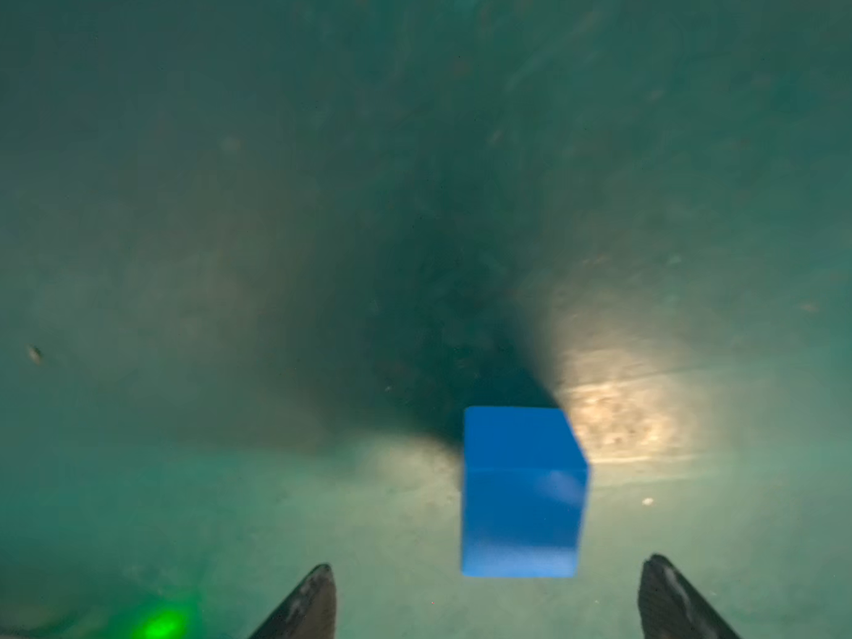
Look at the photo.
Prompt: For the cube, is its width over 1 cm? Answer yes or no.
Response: yes

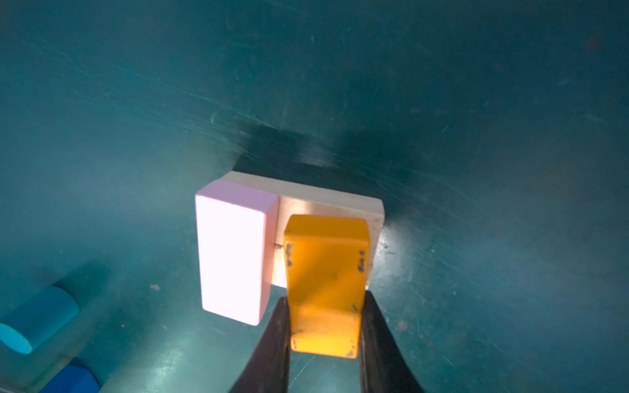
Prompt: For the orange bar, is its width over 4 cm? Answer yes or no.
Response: no

